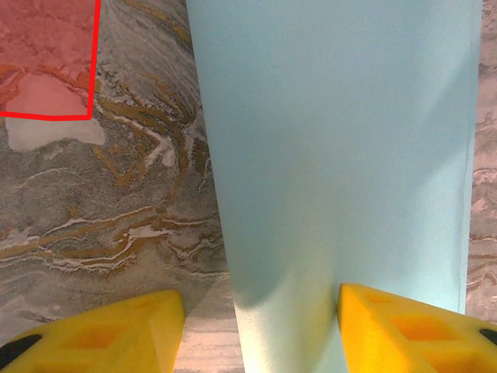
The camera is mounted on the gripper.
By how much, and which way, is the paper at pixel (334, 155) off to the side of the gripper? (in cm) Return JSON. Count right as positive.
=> {"right_cm": 2.3}
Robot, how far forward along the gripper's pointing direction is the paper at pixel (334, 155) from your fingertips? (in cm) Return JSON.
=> {"value_cm": 1.8}
